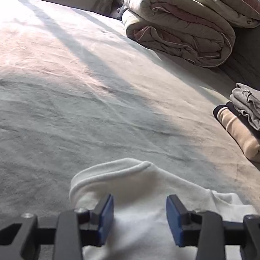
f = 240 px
In this photo, of the spot at (180, 41) and the spot at (189, 228), the more distant one is the spot at (180, 41).
The camera sees the spot at (6, 92) at a depth of 30.9 cm.
In the comparison between the spot at (103, 11) and the spot at (115, 37), the closer to the camera is the spot at (115, 37).
